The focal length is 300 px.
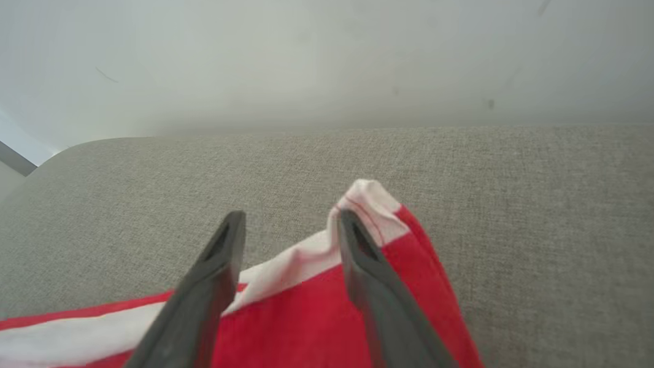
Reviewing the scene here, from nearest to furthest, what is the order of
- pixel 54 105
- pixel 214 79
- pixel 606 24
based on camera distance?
pixel 606 24 < pixel 214 79 < pixel 54 105

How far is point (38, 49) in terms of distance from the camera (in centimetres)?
32.1

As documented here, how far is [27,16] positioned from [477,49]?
440 millimetres

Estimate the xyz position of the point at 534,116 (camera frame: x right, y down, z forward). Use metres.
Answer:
(0.152, -0.050, 0.232)

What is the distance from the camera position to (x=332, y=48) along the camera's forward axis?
234mm

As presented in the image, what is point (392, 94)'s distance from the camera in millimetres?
249

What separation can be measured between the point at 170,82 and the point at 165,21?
0.224ft

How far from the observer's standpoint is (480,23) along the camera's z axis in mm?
196

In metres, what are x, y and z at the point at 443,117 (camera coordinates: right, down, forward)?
(0.094, -0.054, 0.253)

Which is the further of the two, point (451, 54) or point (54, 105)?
point (54, 105)

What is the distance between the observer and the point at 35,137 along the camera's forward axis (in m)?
0.474

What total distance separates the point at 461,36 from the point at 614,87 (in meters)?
0.106

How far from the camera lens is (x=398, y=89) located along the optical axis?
0.802 ft

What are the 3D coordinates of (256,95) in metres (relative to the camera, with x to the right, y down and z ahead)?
(-0.069, -0.086, 0.288)

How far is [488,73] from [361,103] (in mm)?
95

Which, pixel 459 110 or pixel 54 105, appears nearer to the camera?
pixel 459 110

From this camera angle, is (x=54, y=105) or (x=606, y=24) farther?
(x=54, y=105)

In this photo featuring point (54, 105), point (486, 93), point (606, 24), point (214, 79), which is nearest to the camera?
point (606, 24)

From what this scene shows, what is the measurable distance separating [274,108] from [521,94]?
7.97 inches

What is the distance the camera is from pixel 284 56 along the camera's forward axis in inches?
9.81

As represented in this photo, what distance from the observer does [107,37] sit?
281 millimetres

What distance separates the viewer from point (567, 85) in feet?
0.695

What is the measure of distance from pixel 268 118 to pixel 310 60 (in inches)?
3.30
